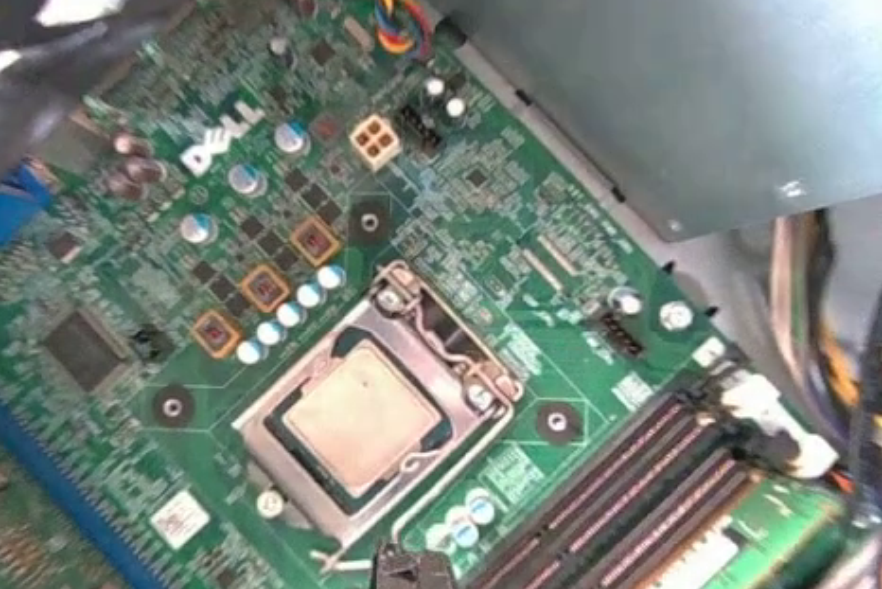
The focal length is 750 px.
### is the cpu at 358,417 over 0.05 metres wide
nope

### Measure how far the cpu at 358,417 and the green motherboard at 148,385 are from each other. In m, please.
0.060 metres

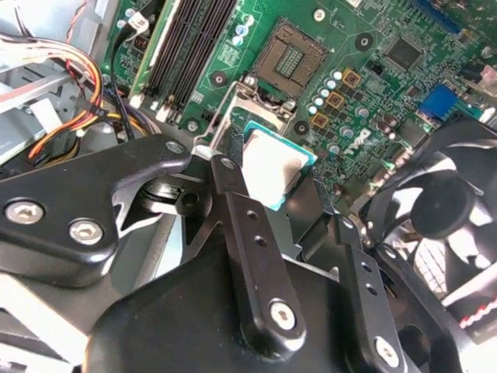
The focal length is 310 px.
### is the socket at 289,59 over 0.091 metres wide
nope

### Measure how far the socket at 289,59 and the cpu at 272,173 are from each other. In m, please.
0.110 metres

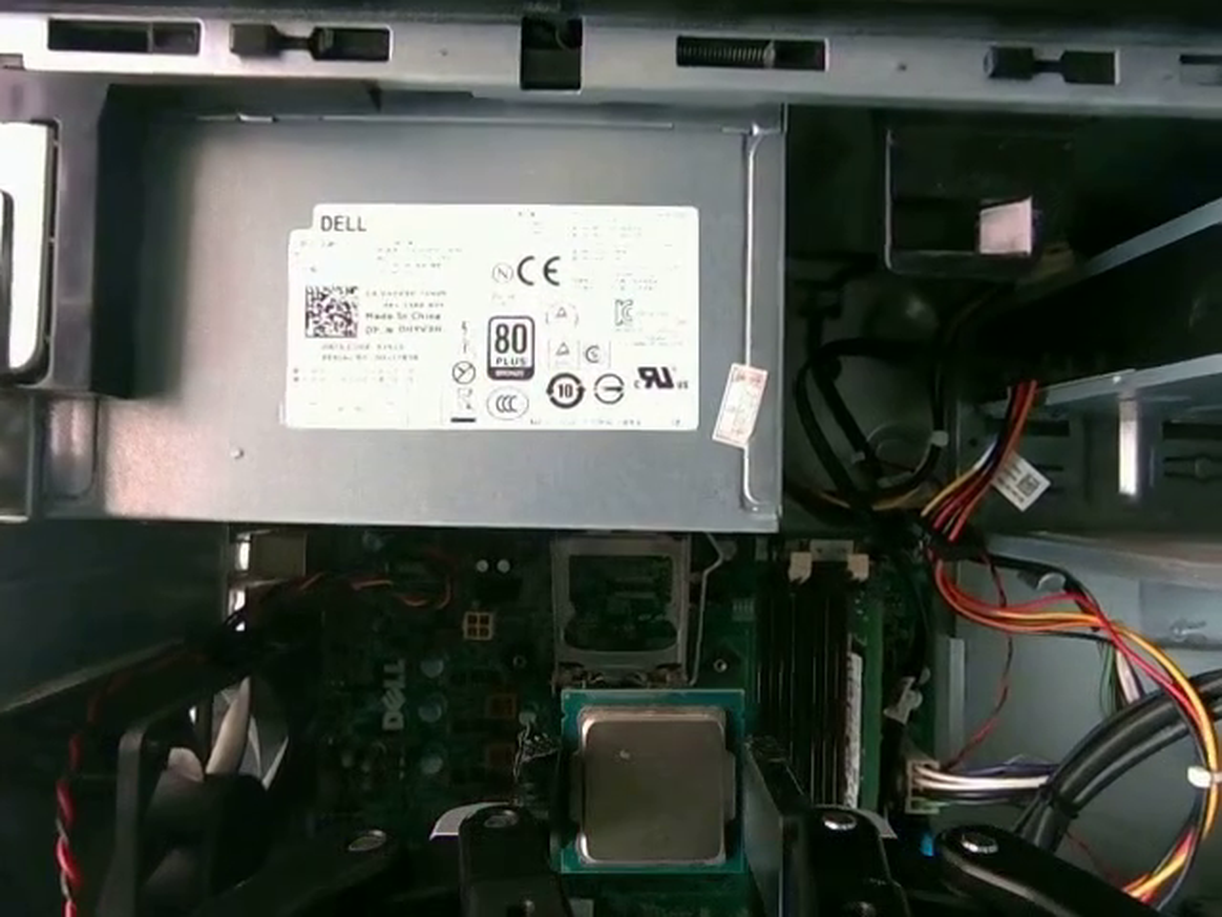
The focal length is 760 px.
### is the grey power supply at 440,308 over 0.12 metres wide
nope

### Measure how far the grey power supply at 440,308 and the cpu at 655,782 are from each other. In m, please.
0.103 metres

